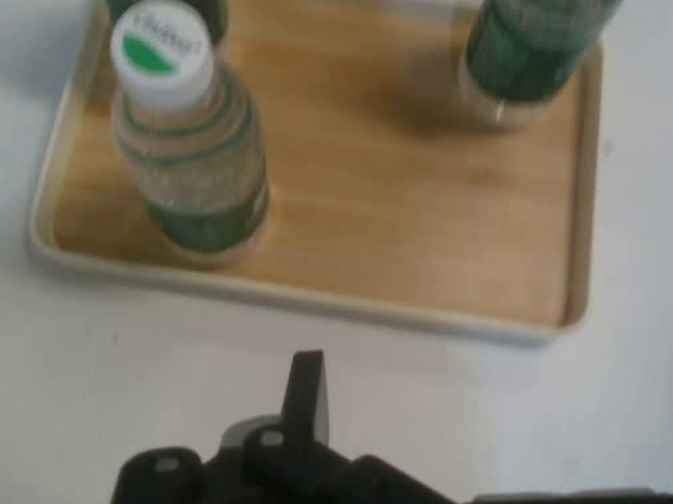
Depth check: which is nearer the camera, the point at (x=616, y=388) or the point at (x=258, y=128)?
point at (x=258, y=128)
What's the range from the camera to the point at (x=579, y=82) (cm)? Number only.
48.3
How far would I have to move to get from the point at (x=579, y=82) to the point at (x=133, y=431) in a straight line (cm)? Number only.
32.5
